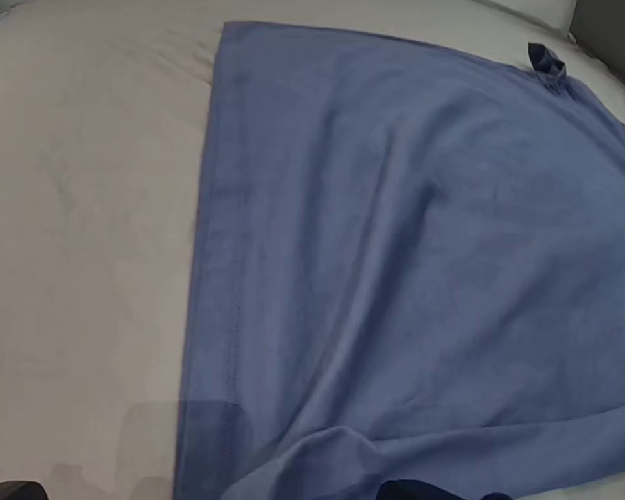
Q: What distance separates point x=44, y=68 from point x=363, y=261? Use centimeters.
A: 44 centimeters
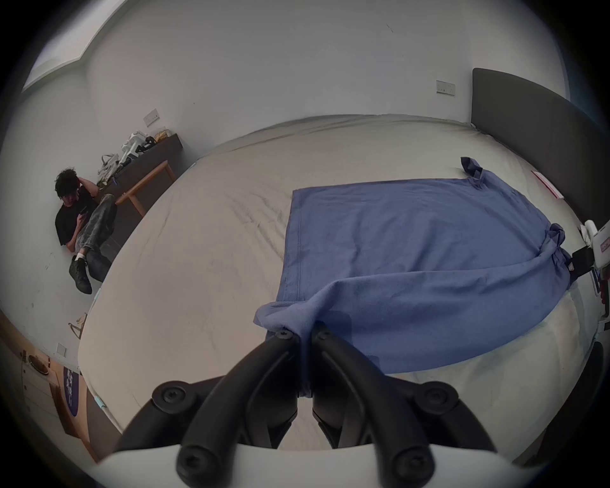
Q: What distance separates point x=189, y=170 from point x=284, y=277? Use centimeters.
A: 99 centimeters
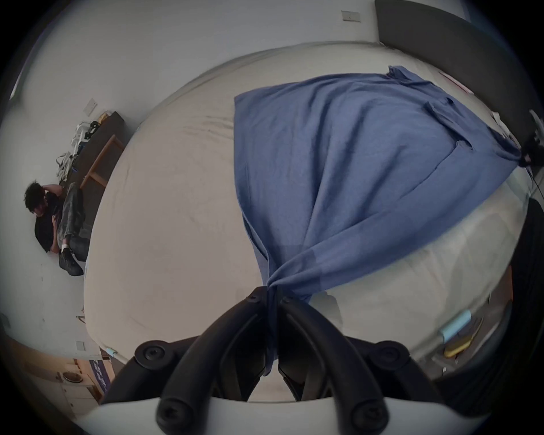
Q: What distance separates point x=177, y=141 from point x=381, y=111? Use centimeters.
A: 48 centimeters
